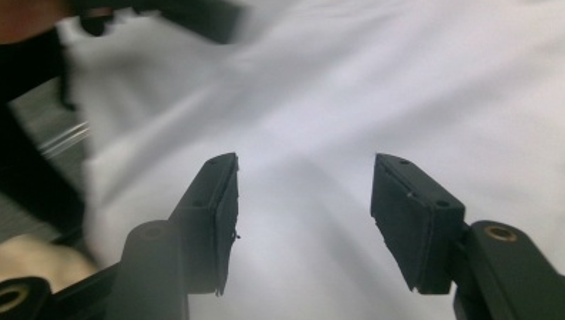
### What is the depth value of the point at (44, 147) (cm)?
120.2 centimeters.

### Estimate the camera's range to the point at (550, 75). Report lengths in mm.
175 millimeters.

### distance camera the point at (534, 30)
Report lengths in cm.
19.3 centimeters.

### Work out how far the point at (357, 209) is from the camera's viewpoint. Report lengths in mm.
153 millimeters.

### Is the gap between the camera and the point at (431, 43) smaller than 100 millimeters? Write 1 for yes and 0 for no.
0

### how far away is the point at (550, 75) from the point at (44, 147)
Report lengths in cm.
150.1 centimeters.

